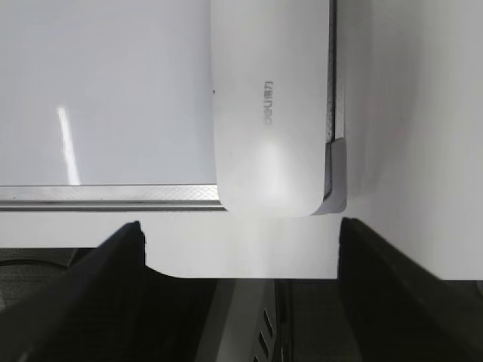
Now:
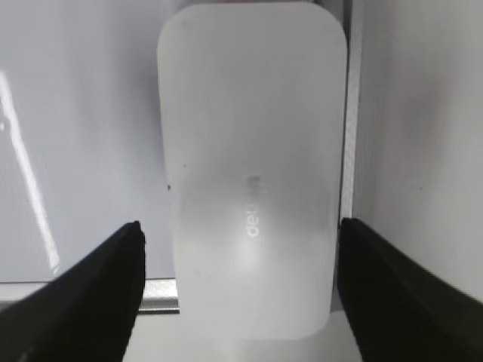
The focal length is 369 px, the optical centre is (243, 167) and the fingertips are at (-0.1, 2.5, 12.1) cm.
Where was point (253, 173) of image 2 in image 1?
[268, 79]
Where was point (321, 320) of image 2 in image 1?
[316, 202]
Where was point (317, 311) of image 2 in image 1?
[313, 193]
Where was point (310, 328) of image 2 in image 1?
[308, 208]
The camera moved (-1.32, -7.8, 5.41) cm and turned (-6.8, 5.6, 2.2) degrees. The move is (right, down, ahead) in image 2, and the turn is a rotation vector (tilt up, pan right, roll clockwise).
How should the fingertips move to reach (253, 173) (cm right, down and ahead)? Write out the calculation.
Same point in image 1: (268, 79)
Lens distortion: small
Corrected for the turn = (268, 79) rotated by (6.8, -5.6, -2.2) degrees = (228, 31)
Shift in y = 31 - 173 = -142 px
Pixels from centre = 31 - 167 = -136 px
Depth = (focal length * move down - pixels from centre * move ahead) / shift = (369 * (-7.8) - (-136) * 5.41) / (-142) = (-2878.2 - (-735.76)) / (-142) = -2142.44 / (-142) = 15.1 cm
Right of the camera = (x - centre x) * depth / focal length = (253 - 243) * 15.1 / 369 = 0.4 cm
Down from the camera = (y - centre y) * depth / focal length = (173 - 167) * 15.1 / 369 = 0.2 cm
Offset = (right, down, depth) - fingertips = (0.4, 0.2, 15.1) - (-0.1, 2.5, 12.1) = (0.5, -2.3, 3.0) cm
If I closed now, would that point be between the fingertips? no
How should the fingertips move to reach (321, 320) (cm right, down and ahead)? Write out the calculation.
Same point in image 1: (316, 202)
Lens distortion: small
Corrected for the turn = (316, 202) rotated by (6.8, -5.6, -2.2) degrees = (279, 156)
Shift in y = 156 - 320 = -164 px
Pixels from centre = 156 - 167 = -11 px
Depth = (focal length * move down - pixels from centre * move ahead) / shift = (369 * (-7.8) - (-11) * 5.41) / (-164) = (-2878.2 - (-59.51)) / (-164) = -2818.69 / (-164) = 17.2 cm
Right of the camera = (x - centre x) * depth / focal length = (321 - 243) * 17.2 / 369 = 3.6 cm
Down from the camera = (y - centre y) * depth / focal length = (320 - 167) * 17.2 / 369 = 7.1 cm
Offset = (right, down, depth) - fingertips = (3.6, 7.1, 17.2) - (-0.1, 2.5, 12.1) = (3.7, 4.6, 5.1) cm
If I closed now, would that point be between the fingertips? no
